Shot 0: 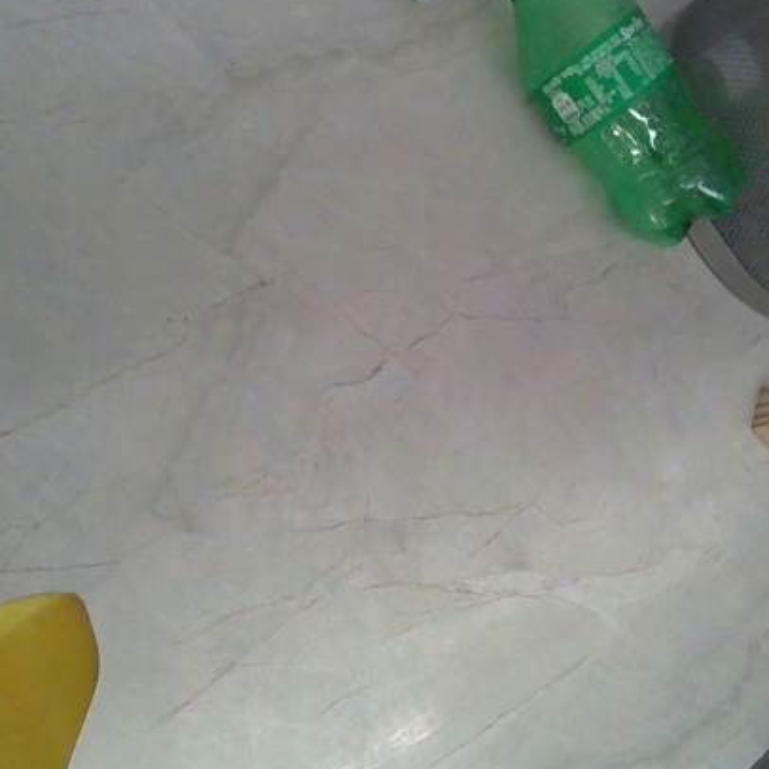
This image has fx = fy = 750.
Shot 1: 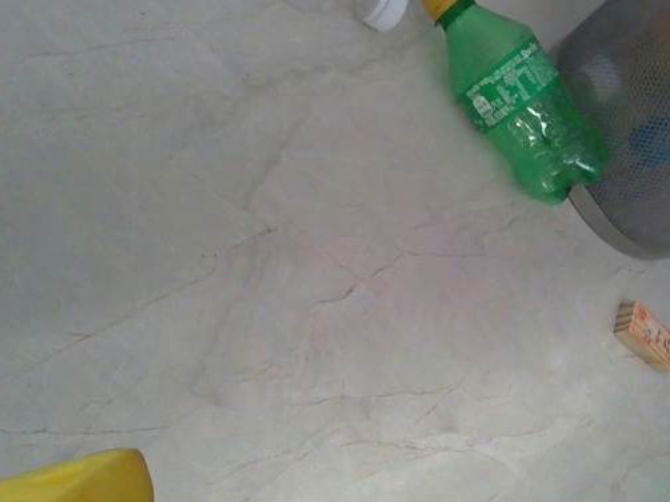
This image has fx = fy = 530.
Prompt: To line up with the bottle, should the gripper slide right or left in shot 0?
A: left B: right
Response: B

